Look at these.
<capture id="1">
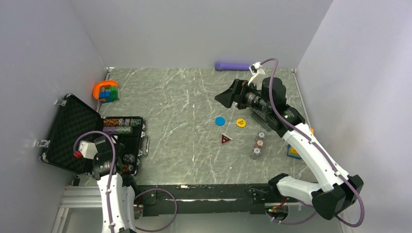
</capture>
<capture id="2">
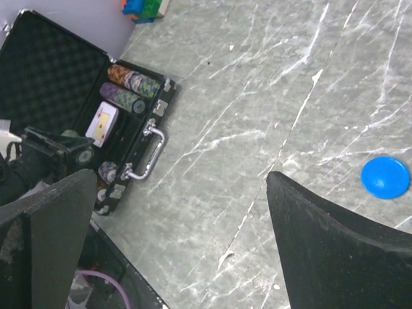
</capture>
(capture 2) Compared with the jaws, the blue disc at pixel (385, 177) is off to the right.
